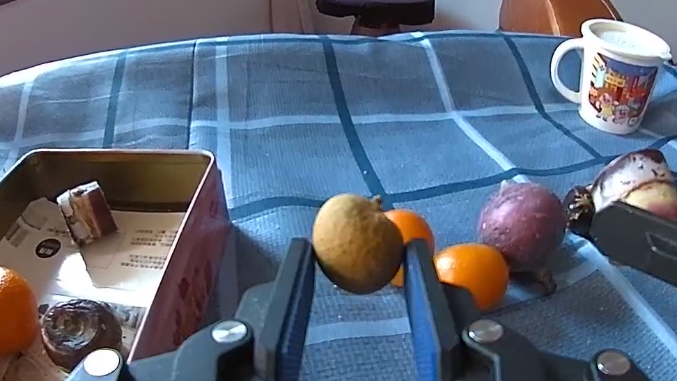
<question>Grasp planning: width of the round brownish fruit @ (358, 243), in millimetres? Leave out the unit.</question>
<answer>23</answer>
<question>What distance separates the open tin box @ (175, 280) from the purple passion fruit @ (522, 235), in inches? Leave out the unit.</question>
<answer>6.4</answer>
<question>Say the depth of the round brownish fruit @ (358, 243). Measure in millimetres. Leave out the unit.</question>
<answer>110</answer>
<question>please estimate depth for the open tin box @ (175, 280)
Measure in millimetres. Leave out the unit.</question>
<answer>161</answer>
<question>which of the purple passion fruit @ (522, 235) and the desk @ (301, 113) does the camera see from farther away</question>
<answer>desk</answer>
